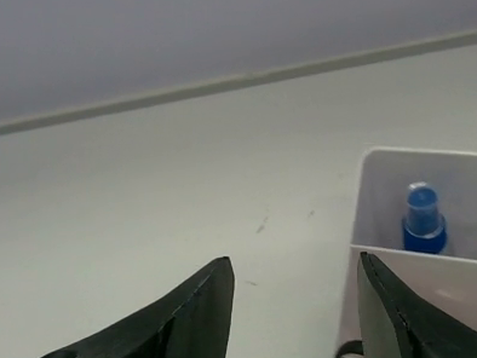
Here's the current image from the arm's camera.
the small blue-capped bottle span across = 0.8 inches
